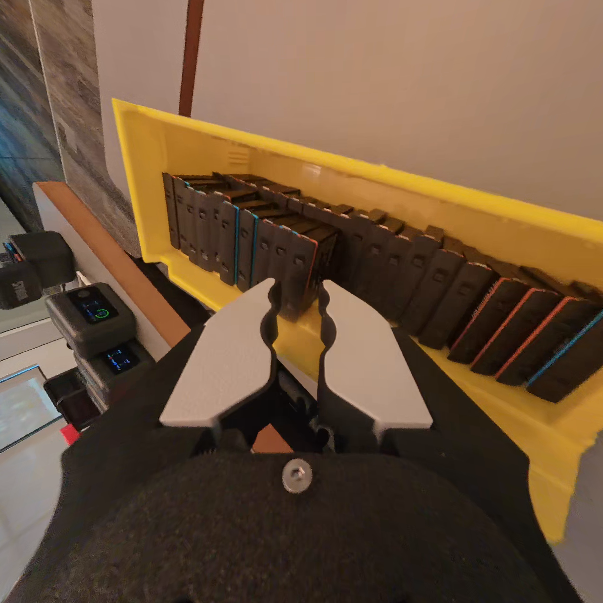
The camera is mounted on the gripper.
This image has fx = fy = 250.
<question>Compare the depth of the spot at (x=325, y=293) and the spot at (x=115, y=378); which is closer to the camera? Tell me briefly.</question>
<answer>The spot at (x=325, y=293) is the nearer one.</answer>
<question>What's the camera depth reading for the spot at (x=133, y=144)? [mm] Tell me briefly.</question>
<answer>163 millimetres or so.</answer>
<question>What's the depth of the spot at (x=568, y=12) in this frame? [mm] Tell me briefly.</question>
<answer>Close to 109 millimetres.</answer>
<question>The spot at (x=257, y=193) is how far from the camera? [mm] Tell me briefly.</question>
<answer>That's 188 millimetres.</answer>
